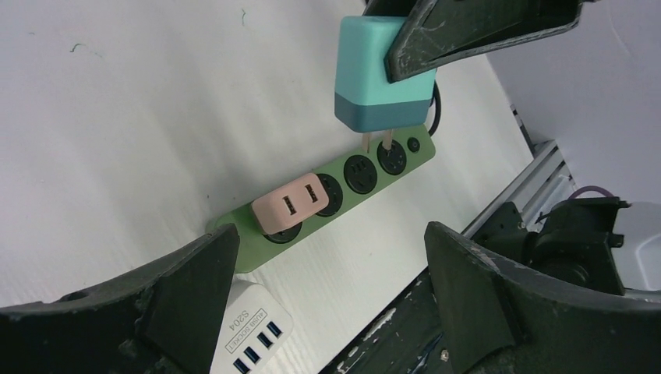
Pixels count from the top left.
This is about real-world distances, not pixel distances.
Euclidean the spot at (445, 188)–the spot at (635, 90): 34 cm
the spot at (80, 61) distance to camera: 23 cm
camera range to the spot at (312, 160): 32 cm
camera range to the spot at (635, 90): 49 cm
